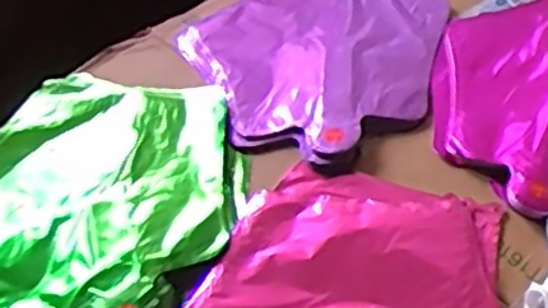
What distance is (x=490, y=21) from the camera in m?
0.714

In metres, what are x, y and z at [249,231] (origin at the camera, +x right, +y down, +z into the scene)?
(-0.017, 0.057, 0.594)

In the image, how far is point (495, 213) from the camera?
58.0cm

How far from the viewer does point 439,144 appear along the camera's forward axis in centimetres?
62.7

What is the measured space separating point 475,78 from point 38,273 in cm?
38.4

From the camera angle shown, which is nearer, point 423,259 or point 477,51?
point 423,259

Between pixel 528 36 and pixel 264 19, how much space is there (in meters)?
0.256

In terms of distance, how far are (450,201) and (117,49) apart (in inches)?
14.38

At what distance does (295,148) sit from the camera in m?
0.643

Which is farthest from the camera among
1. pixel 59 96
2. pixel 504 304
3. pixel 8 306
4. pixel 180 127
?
pixel 59 96

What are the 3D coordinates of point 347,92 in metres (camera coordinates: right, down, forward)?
(0.064, -0.054, 0.663)

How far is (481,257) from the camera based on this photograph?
0.554m

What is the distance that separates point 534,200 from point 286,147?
8.19 inches

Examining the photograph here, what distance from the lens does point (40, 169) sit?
2.207ft

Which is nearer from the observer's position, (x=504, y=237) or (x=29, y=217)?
(x=504, y=237)

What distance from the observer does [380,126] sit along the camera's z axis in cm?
64.8

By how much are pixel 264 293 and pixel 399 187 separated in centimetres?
13.5

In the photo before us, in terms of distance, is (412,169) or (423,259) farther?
(412,169)

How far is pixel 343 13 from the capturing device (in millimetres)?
747

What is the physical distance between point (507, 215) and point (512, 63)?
0.157m

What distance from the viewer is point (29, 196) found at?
651 mm

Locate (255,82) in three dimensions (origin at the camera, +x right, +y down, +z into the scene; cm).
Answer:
(-1.6, -6.5, 69.7)

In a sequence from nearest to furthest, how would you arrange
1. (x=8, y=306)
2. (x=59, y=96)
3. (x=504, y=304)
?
1. (x=504, y=304)
2. (x=8, y=306)
3. (x=59, y=96)
